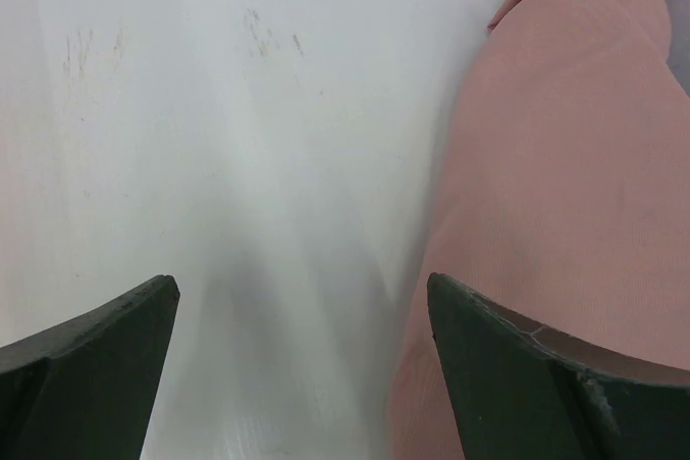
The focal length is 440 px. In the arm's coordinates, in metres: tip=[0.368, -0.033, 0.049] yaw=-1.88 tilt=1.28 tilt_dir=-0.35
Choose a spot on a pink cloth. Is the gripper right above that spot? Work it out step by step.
Pink cloth: at (586, 227)
Spot straight below the gripper: (287, 307)
Gap right in the picture: about 0.109 m
Gap up in the picture: about 0.023 m
Picture right, in the arm's axes = (cos(yaw), sin(yaw)) = (cos(-1.88), sin(-1.88)) = (-0.304, -0.953)
Picture up, in the arm's axes = (-sin(yaw), cos(yaw)) = (0.953, -0.304)
Move = gap right * picture right + gap up * picture up = 0.109 * (-0.304, -0.953) + 0.023 * (0.953, -0.304) = (-0.011, -0.111) m
Target = tip + move = (0.368, -0.033) + (-0.011, -0.111) = (0.357, -0.144) m
Length of the move = sqrt((-0.011)^2 + (-0.111)^2) = 0.112 m
Lined up (within 0.02 m)? 0.112 >= 0.02, so no
